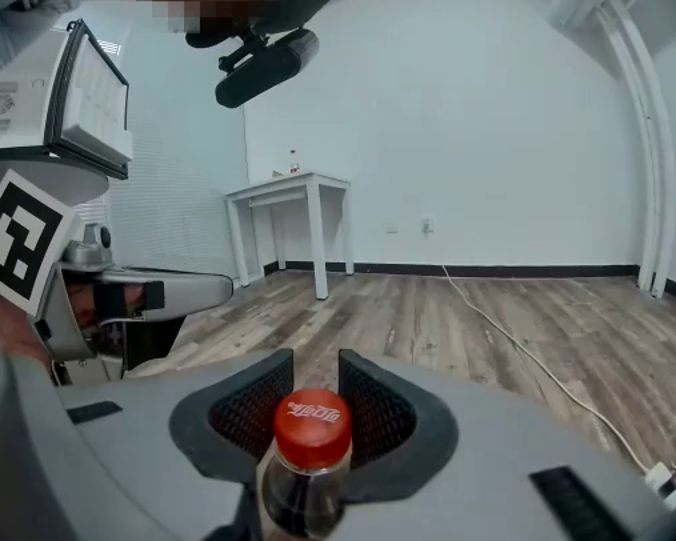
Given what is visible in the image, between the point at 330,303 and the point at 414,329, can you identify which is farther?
the point at 330,303

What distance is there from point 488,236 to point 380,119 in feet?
3.788

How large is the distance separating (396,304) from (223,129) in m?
1.800

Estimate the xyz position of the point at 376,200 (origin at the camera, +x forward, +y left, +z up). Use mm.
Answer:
(1466, -302, 530)

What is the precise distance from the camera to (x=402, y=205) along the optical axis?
1410 mm

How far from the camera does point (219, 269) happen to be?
1.381 m

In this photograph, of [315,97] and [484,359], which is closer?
[484,359]

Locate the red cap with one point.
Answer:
(312, 424)

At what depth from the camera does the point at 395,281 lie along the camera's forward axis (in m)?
1.435

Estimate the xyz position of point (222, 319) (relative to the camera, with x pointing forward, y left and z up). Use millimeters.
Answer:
(1004, 638, -284)

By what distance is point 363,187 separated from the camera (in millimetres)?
1467

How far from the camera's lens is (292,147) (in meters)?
1.538

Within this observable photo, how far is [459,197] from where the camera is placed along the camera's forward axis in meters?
1.241

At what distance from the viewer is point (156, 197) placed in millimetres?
884

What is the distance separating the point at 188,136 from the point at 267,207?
0.911 meters

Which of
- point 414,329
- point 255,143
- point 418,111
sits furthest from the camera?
point 255,143

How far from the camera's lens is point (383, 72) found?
43.15 inches

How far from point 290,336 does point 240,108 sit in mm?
1891
